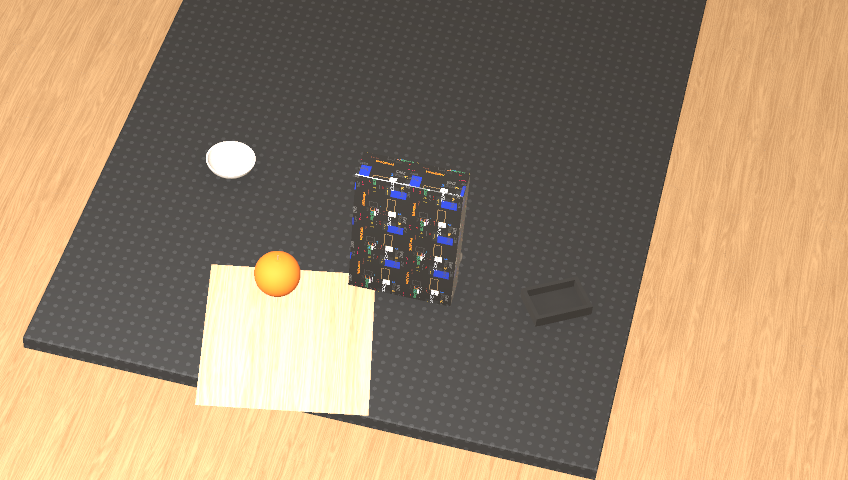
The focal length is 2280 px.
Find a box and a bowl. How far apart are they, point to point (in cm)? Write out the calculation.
Box: at (407, 228), depth ~ 380.4 cm
Bowl: at (230, 159), depth ~ 411.9 cm
Gap across the image ~ 34.6 cm
Depth gap = 411.9 - 380.4 = 31.5 cm
Distance = sqrt(gap across the image**2 + depth gap**2) = sqrt(34.6**2 + 31.5**2) = 46.8 cm
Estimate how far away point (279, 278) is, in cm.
386.0
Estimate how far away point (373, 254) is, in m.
3.869
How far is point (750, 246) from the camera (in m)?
5.024
